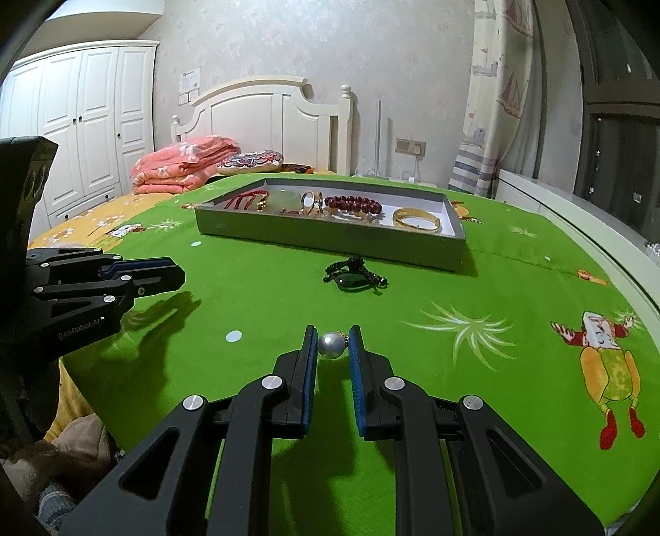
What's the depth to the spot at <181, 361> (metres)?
0.125 metres
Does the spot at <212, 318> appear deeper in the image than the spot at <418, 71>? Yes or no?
no
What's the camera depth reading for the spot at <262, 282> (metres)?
0.195 metres
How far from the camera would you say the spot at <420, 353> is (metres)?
0.135 metres
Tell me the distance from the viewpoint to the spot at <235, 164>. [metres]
1.141 metres
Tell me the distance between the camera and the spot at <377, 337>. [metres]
0.147 metres
